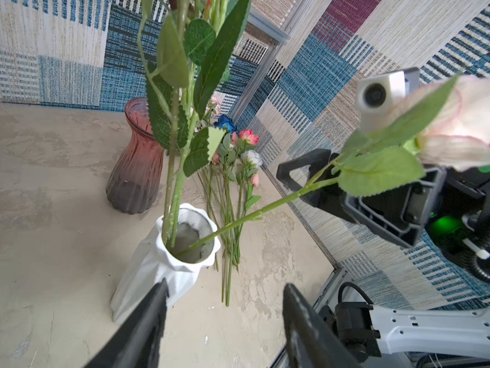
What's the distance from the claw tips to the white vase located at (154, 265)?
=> roughly 0.139 m
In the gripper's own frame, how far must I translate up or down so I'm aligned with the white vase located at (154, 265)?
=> down by 0.080 m
